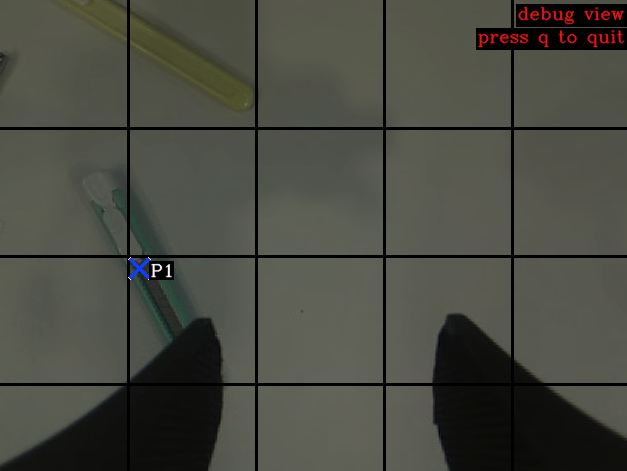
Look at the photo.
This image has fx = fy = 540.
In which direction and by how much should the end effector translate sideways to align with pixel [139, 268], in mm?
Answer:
91 to the left
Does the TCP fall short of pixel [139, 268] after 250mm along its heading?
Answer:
No
